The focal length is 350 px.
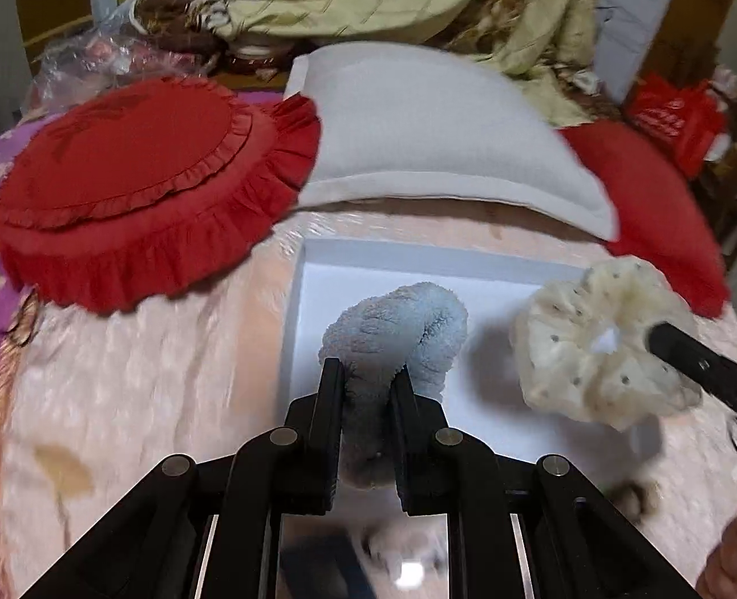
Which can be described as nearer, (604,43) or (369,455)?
(369,455)

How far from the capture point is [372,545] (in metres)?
0.194

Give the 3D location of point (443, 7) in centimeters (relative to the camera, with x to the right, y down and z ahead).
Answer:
(15.0, -56.5, 49.7)

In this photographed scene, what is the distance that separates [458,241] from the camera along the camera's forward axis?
0.351 m

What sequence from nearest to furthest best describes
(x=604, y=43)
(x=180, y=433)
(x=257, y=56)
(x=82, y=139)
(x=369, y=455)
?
(x=369, y=455) < (x=180, y=433) < (x=82, y=139) < (x=257, y=56) < (x=604, y=43)

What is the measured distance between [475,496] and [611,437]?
0.302m

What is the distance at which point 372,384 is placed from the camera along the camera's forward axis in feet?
0.356

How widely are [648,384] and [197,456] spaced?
27.5cm

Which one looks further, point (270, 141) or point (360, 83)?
point (360, 83)

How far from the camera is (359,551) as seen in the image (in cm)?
19.1

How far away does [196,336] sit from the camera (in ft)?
0.826

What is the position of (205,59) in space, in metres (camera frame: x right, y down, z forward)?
(-0.331, -0.488, 0.537)

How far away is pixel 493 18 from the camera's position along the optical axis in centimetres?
57.7

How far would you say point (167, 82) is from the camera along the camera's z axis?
12.16 inches

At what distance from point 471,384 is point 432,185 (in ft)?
0.606

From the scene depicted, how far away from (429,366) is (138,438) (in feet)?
0.720

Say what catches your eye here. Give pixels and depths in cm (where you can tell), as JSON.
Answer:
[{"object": "round red frilled cushion", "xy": [150, 182], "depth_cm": 23.3}, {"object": "cream scrunchie", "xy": [600, 342]}, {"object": "shallow white tray", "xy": [395, 256], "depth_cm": 30.7}, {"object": "white pillow", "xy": [423, 136], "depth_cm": 31.0}, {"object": "fluffy grey-blue scrunchie", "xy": [401, 331], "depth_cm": 11.4}]

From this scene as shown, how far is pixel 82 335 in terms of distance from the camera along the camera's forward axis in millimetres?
232
